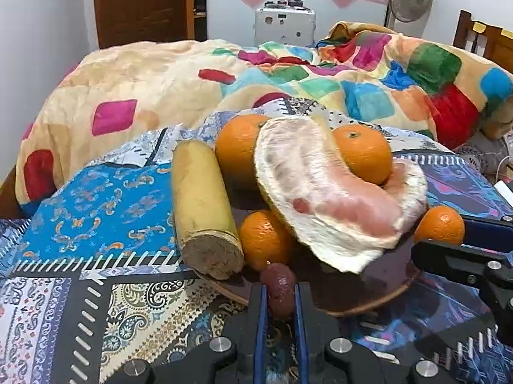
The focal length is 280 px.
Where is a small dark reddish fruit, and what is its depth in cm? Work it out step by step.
Pixel: (278, 289)
Edge pixels: (273, 263), (290, 317)
Span in the image = √((290 - 273)² + (317 - 263)²) = 57 px
True span ≈ 2.6 cm
Depth = focal length × true span / span in the image = 280 × 2.6 / 57 = 12.8 cm
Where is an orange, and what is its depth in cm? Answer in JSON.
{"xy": [266, 239], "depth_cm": 15.1}
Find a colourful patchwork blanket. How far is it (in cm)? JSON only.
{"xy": [372, 83], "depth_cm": 58.2}
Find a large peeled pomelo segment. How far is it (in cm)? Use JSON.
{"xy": [327, 196], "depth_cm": 14.0}
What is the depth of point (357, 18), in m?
1.639
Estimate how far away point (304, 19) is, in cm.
131.8
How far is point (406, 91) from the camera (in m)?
0.549
